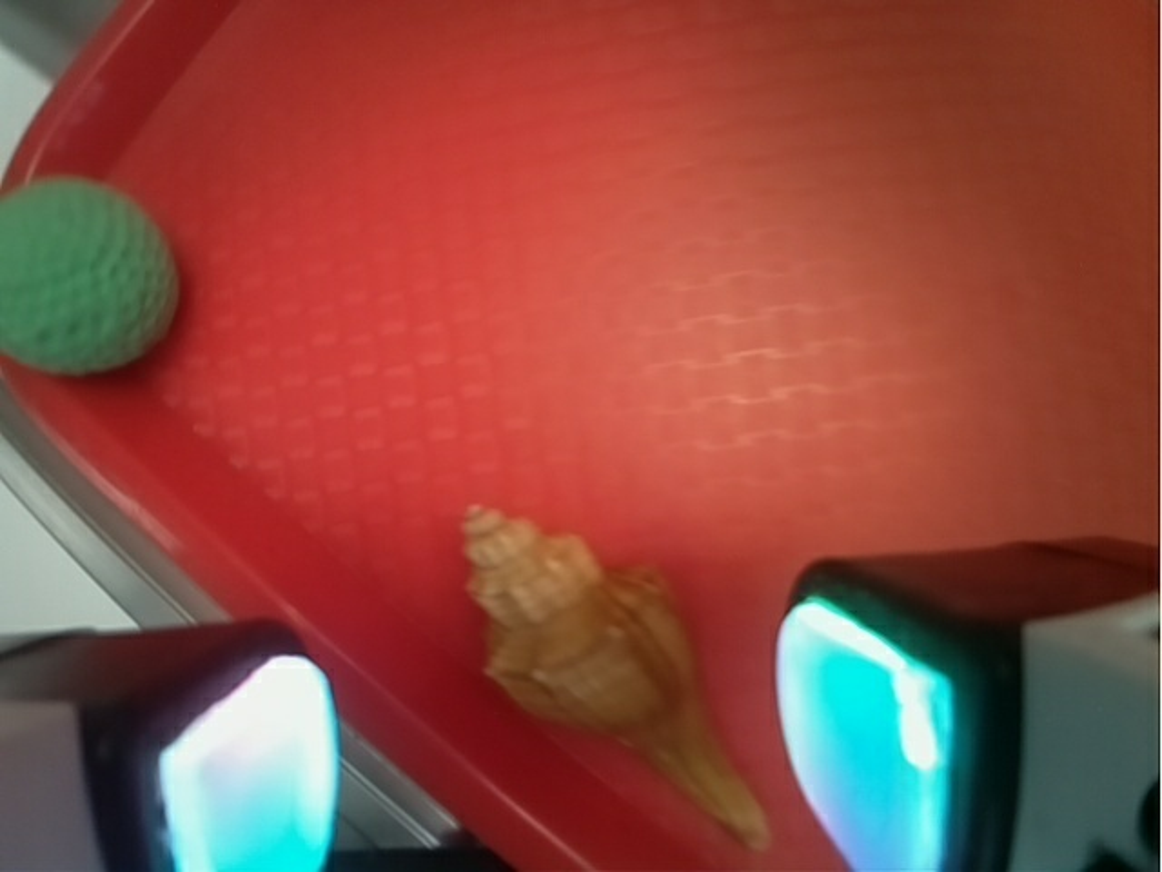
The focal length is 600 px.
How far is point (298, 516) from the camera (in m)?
0.132
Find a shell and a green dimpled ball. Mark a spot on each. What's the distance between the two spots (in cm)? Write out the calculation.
Shell: at (590, 654), depth ≈ 9.5 cm
Green dimpled ball: at (77, 273), depth ≈ 10.5 cm
Difference in the image plane ≈ 11.5 cm
Depth difference = 10.5 − 9.5 = 1.0 cm
Straight-line distance = √(difference in the image plane² + depth difference²) = √(11.5² + 1.0²) = 11.5 cm
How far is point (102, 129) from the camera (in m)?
0.133
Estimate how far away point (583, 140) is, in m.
0.134
